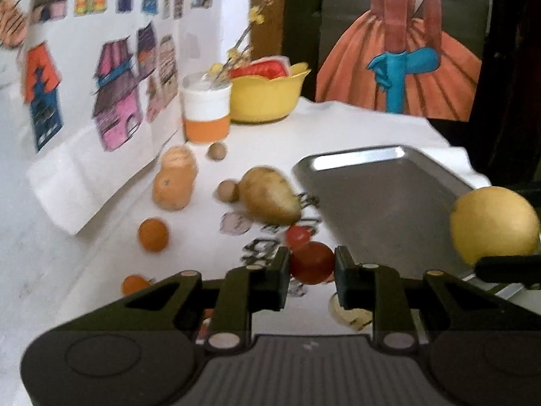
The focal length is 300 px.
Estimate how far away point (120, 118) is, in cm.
26.4
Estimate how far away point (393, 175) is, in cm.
41.1
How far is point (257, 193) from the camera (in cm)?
28.3
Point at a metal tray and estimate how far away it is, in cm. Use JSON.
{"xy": [385, 199], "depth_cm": 35.6}
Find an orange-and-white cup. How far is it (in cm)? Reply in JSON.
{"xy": [205, 105], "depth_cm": 43.2}
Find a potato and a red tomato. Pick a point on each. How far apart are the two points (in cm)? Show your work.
Potato: at (267, 195), depth ~ 28.2 cm
Red tomato: at (296, 236), depth ~ 26.5 cm
Offset across the image ~ 4.5 cm
Depth offset = 28.2 - 26.5 = 1.7 cm
Straight-line distance = sqrt(offset across the image**2 + depth offset**2) = sqrt(4.5**2 + 1.7**2) = 4.8 cm
